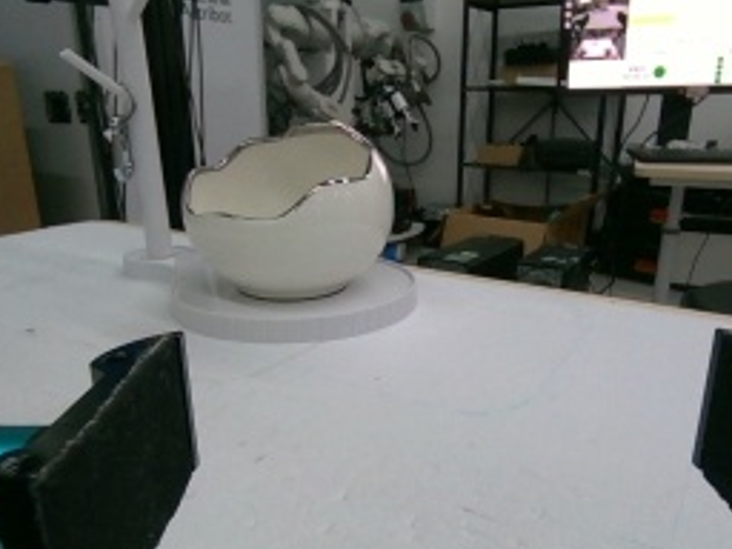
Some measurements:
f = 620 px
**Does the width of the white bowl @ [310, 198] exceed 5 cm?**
yes

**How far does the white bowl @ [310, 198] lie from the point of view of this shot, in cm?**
34.4 cm

